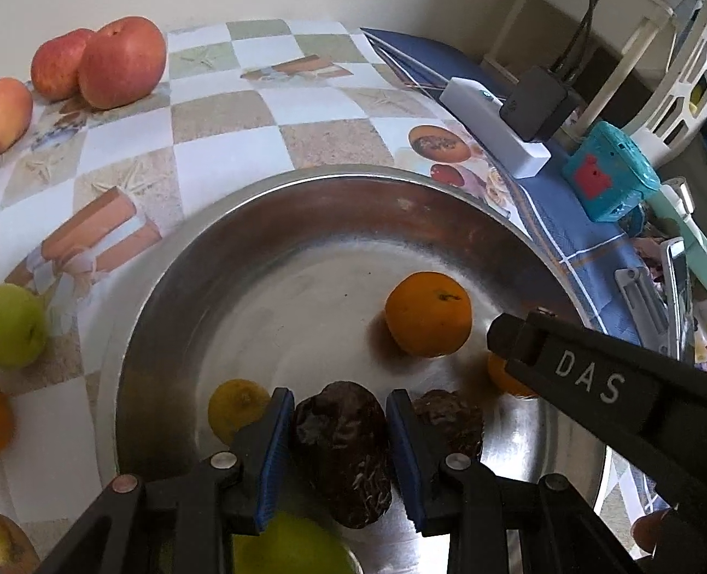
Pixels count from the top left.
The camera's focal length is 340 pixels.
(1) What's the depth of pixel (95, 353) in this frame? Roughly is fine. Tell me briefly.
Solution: Along the camera's viewing axis, pixel (95, 353) is 12 centimeters out.
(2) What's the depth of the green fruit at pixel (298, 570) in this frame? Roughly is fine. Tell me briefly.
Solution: Along the camera's viewing axis, the green fruit at pixel (298, 570) is 7 centimeters out.
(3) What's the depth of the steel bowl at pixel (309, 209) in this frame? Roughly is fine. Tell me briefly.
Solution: Along the camera's viewing axis, the steel bowl at pixel (309, 209) is 16 centimeters out.
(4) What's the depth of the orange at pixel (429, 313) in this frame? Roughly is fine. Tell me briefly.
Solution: Along the camera's viewing axis, the orange at pixel (429, 313) is 13 centimeters out.
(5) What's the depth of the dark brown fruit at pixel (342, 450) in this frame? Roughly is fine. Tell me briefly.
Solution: Along the camera's viewing axis, the dark brown fruit at pixel (342, 450) is 10 centimeters out.
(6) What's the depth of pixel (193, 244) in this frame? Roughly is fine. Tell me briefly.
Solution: Along the camera's viewing axis, pixel (193, 244) is 12 centimeters out.
